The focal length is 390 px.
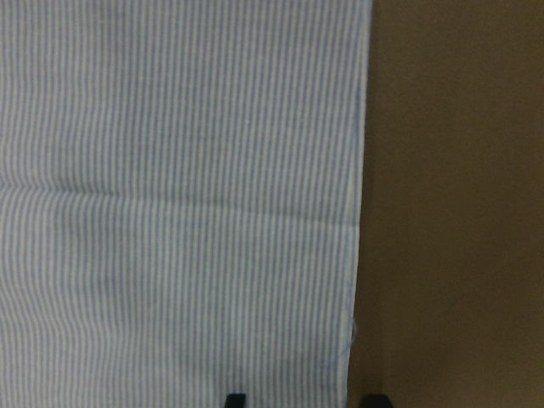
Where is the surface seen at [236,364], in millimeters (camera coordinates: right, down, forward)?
(-14, 61, 149)

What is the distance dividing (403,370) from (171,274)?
0.095 meters

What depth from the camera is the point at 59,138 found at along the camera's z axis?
0.139m

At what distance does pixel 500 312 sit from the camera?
0.145 m

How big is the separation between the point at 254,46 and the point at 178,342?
0.110 m

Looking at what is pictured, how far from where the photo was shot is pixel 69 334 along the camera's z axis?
5.95 inches

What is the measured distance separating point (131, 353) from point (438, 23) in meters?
0.163

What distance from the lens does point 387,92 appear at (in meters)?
0.136

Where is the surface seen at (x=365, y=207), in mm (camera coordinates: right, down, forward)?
(33, 2, 142)

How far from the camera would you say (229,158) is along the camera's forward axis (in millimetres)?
139

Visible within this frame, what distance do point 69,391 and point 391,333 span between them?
127 millimetres

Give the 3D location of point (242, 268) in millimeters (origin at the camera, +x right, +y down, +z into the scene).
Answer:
(-11, 24, 144)

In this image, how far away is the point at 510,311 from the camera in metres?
0.145

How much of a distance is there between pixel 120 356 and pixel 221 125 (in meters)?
0.097

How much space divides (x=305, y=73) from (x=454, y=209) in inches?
2.81

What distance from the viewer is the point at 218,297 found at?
0.146 metres

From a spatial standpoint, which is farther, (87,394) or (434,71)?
(87,394)

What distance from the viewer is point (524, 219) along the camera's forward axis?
14.0 cm

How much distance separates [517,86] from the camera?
13.4 cm
